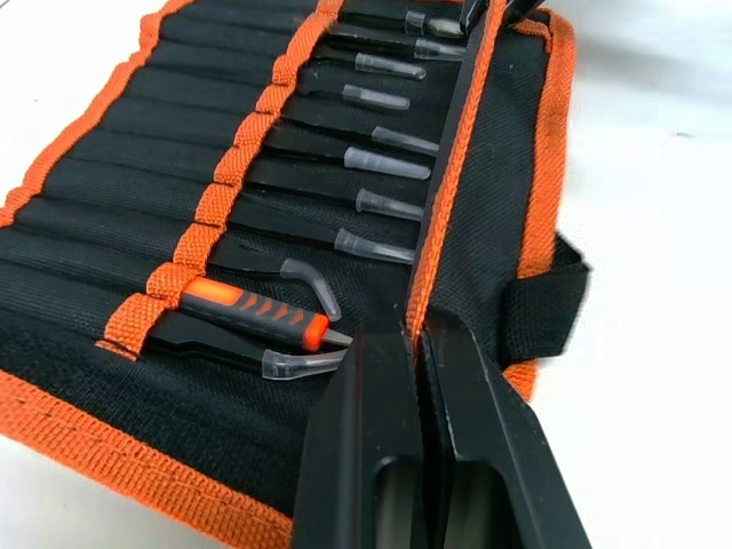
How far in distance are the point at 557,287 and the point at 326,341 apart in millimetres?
63

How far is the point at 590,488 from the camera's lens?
0.105m

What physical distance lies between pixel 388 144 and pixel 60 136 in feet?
0.385

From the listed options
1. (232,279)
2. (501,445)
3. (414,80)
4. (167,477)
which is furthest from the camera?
(414,80)

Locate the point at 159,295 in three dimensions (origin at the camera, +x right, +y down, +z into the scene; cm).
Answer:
(-5.4, 0.6, 11.8)

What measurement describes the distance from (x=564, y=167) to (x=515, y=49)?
2.03 inches

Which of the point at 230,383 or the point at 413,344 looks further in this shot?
the point at 230,383

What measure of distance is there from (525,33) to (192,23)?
0.134 meters

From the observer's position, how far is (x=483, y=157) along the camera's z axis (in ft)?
0.458

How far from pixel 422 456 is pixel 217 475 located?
0.187ft

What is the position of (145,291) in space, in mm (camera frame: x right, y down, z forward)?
(-59, 5, 120)

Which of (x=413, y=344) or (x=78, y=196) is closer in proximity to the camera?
(x=413, y=344)

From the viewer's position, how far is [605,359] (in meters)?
0.120

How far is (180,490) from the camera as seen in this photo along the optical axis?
0.090 meters

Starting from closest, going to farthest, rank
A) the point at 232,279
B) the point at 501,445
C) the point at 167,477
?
1. the point at 501,445
2. the point at 167,477
3. the point at 232,279

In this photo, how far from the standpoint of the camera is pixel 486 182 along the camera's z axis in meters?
0.136

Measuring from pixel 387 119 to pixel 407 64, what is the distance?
0.030 metres

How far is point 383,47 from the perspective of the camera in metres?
0.172

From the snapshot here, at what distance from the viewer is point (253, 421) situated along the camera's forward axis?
101 millimetres

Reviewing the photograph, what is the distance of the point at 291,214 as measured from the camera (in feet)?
0.443

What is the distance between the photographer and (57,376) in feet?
0.344

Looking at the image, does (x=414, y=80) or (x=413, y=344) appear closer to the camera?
(x=413, y=344)

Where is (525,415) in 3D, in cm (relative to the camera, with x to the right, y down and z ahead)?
(2.3, 2.1, 6.5)
